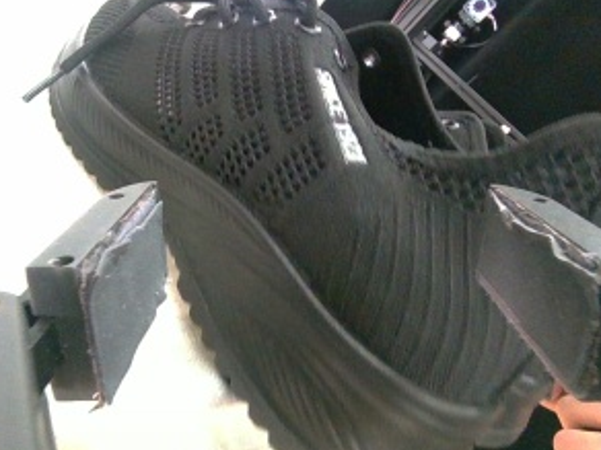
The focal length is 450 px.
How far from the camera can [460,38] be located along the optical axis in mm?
1299

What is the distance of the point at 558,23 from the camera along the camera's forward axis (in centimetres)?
119.8

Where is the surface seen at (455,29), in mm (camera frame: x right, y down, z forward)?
(452, -570, 1294)

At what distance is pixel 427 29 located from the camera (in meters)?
1.307

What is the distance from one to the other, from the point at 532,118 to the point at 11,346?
1.431 m

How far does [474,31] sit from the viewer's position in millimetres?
1283

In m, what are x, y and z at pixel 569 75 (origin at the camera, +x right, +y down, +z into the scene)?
(0.732, -0.410, 1.213)

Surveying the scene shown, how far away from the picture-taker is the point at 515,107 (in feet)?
4.201

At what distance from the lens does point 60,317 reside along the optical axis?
0.245 ft

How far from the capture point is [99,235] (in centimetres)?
8.4

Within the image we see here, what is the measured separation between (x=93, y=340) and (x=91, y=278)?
12mm

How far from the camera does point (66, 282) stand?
0.237 feet

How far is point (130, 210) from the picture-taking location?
9.6 centimetres

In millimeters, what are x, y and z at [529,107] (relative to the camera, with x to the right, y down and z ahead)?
(651, -333, 1265)
